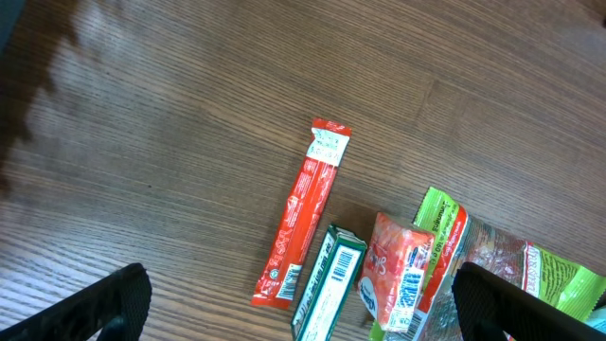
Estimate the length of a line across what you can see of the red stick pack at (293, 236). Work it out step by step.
Physical span ≈ 15.4 cm
Edge pixels: (270, 305), (334, 122)
Span in pixels = sqrt((334 - 270)^2 + (305 - 122)^2) = 194 px
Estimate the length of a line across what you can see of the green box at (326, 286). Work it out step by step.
Physical span ≈ 3.1 cm
Edge pixels: (309, 280), (347, 295)
Span in pixels = sqrt((347 - 309)^2 + (295 - 280)^2) = 41 px
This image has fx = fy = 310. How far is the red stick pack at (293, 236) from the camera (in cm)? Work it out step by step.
Depth = focal length * physical span / span in pixels = 310 * 15.4 / 194 = 24.6 cm
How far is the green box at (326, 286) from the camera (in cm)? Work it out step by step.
Depth = focal length * physical span / span in pixels = 310 * 3.1 / 41 = 23.4 cm
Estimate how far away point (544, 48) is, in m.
0.271
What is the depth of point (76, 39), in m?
0.205
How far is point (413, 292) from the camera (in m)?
0.215
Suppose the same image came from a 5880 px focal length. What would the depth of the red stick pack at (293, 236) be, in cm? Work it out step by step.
Depth = focal length * physical span / span in pixels = 5880 * 15.4 / 194 = 466.8 cm
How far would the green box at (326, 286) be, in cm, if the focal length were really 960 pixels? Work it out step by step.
Depth = focal length * physical span / span in pixels = 960 * 3.1 / 41 = 72.6 cm
